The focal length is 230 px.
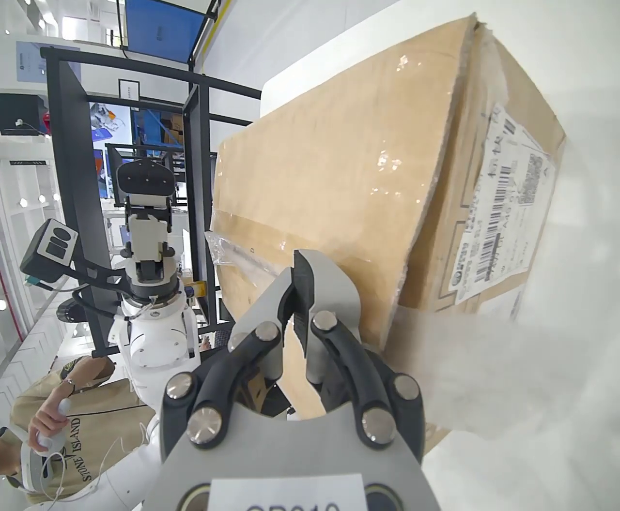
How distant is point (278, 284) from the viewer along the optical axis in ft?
0.35

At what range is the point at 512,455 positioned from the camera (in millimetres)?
195

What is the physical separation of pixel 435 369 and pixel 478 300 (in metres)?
0.04

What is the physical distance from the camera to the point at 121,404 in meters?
0.72

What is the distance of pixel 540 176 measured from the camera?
126mm

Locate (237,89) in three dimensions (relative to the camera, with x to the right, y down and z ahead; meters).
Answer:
(-0.183, -0.472, 0.640)

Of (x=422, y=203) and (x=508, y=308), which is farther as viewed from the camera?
(x=508, y=308)

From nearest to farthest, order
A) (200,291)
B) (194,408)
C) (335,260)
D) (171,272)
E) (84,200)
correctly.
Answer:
(194,408) → (335,260) → (171,272) → (84,200) → (200,291)

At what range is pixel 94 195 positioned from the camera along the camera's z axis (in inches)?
26.68

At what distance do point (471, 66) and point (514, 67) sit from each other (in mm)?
34

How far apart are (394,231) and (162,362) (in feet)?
1.27

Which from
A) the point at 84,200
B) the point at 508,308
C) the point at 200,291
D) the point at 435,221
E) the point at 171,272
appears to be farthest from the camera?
the point at 200,291

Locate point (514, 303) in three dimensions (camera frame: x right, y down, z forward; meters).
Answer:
(0.162, 0.036, 0.170)

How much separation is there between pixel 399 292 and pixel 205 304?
84.3 cm

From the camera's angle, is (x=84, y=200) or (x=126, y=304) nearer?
(x=126, y=304)

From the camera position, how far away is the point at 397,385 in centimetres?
6.7

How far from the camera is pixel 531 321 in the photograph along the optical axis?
0.18 meters

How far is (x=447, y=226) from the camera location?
0.08 m

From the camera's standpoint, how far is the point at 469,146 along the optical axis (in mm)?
77

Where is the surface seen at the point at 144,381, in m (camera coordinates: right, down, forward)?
(-0.240, 0.192, 0.353)

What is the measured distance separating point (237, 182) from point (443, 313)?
212mm

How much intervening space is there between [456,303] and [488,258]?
1.21 inches

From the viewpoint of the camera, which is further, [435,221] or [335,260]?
[335,260]
